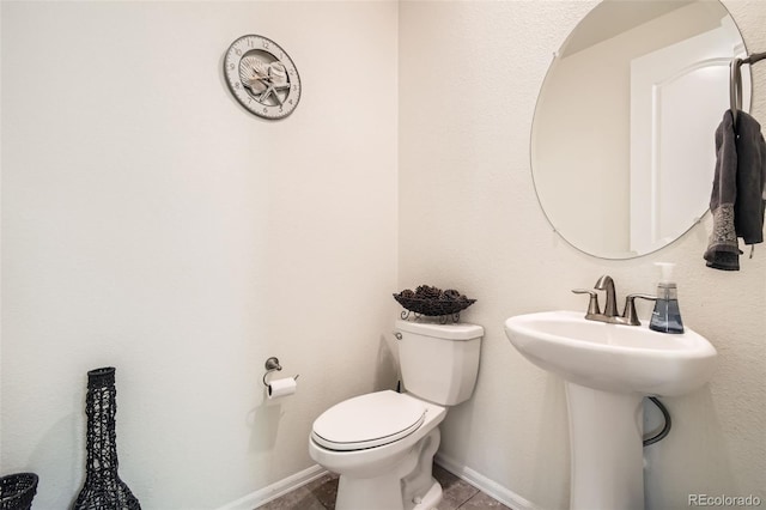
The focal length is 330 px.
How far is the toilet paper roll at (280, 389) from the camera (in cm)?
135.6
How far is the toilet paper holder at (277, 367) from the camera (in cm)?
142.3
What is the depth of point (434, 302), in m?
1.473
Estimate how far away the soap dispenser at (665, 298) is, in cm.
91.3
